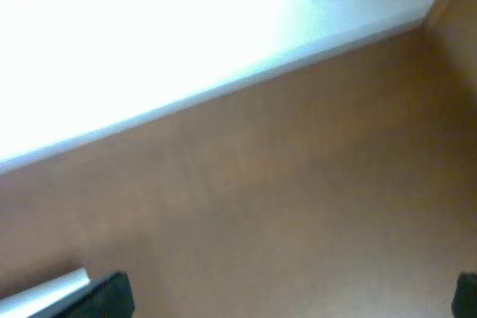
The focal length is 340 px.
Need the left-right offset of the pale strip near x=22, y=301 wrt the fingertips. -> Left by 27.2 centimeters.
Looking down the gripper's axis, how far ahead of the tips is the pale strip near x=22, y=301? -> 17.7 centimeters.
